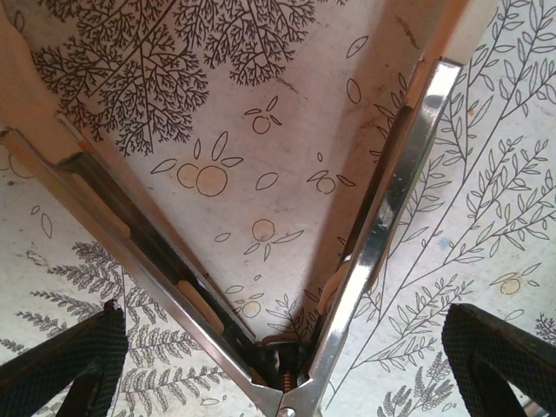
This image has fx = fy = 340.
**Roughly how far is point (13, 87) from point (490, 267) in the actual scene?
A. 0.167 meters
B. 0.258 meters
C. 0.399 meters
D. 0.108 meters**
A. 0.167 meters

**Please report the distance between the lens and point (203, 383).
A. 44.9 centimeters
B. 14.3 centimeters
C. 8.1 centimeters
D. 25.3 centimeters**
B. 14.3 centimeters

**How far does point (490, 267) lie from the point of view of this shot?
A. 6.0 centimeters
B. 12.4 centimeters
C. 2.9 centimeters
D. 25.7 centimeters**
B. 12.4 centimeters

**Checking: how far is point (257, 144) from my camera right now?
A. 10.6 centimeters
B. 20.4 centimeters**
A. 10.6 centimeters

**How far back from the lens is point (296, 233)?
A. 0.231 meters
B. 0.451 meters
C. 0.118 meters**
C. 0.118 meters

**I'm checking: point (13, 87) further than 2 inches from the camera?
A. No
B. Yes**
B. Yes

